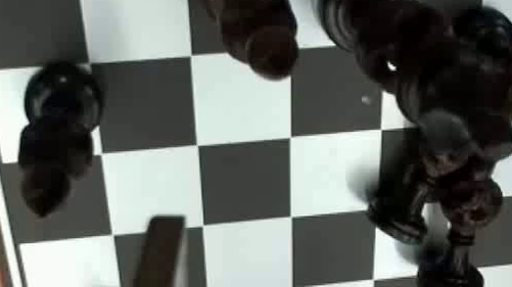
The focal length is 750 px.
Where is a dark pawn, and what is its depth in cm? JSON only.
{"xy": [248, 7], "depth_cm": 23.5}
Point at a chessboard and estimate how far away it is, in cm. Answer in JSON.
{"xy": [243, 152], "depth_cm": 31.8}
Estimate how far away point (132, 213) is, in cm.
32.4
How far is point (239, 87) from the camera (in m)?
0.304
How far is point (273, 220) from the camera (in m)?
0.335
